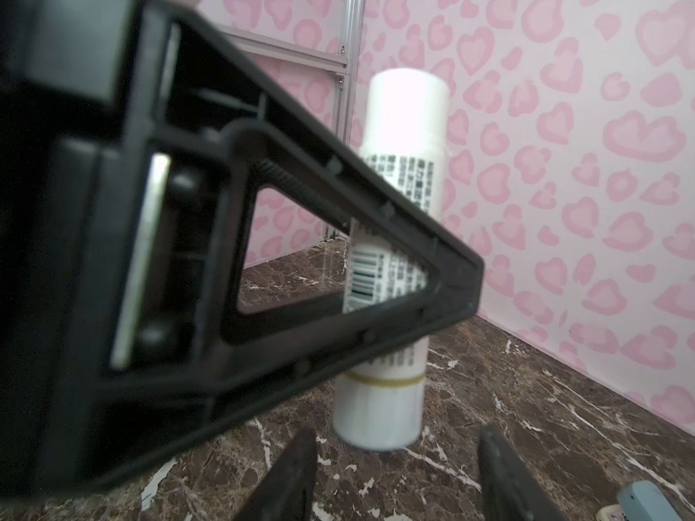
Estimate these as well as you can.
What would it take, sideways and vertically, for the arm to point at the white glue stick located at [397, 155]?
right by 0.2 cm / up by 6.7 cm
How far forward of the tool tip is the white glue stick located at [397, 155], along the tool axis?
2.0 cm
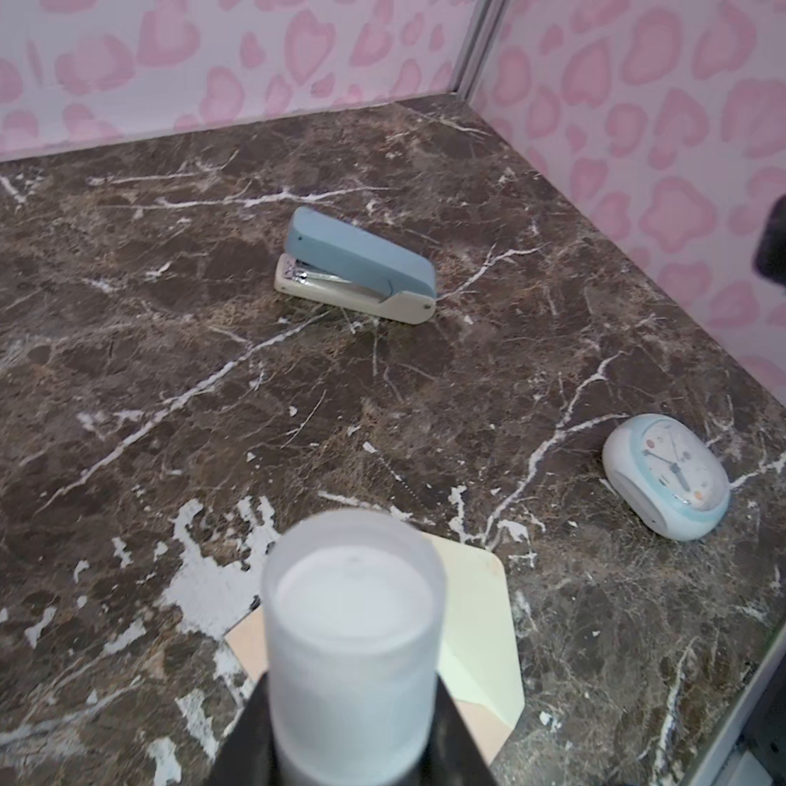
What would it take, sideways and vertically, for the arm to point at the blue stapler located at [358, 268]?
right by 1.6 cm / up by 1.5 cm
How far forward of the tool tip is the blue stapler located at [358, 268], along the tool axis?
37.1 cm
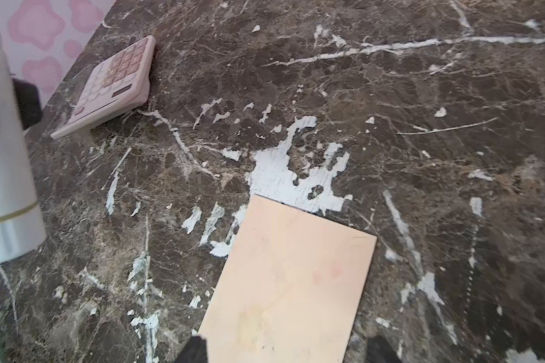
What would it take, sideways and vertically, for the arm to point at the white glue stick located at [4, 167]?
left by 9.9 cm / up by 2.1 cm
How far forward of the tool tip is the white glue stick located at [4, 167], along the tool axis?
4.4 cm
